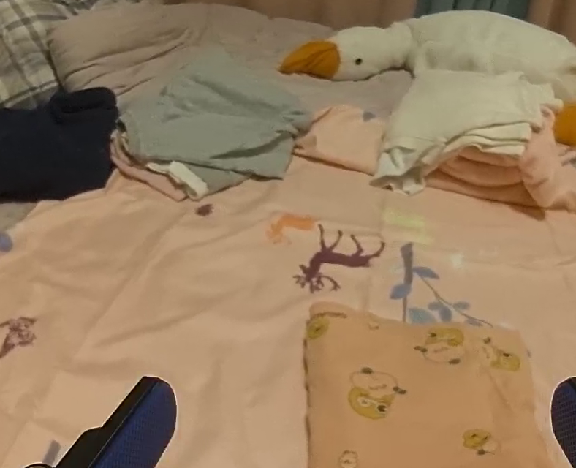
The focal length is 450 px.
**Question:** Is a navy garment in the frame? (yes/no)
**Answer:** yes

**Question:** Depth check: which is nearer the camera, the pink bedspread seen at x=165, y=284 or the spot at pixel x=17, y=9? Use a full sentence. If it isn't there, say skip.
**Answer:** Between the pink bedspread seen at x=165, y=284 and the spot at pixel x=17, y=9, the lens is nearest to the pink bedspread seen at x=165, y=284.

**Question:** Checking: how far is the plush goose seen at x=457, y=50 from my camera right now? Use a full sentence. If it isn't there, say skip.
**Answer:** The distance from the camera to the plush goose seen at x=457, y=50 is 34.9 inches.

**Question:** Find the depth of the grey-green garment seen at x=216, y=116. Use a full sentence. If it isn't there, say skip.
**Answer:** The grey-green garment seen at x=216, y=116 appears at a camera distance of 27.0 inches.

**Question:** Who's closer to the camera, the spot at pixel x=248, y=412 or the spot at pixel x=411, y=11? Use a full sentence.
**Answer:** In the comparison between the spot at pixel x=248, y=412 and the spot at pixel x=411, y=11, the closer to the camera is the spot at pixel x=248, y=412.

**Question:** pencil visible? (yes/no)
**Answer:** no

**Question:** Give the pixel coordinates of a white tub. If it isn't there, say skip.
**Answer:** skip

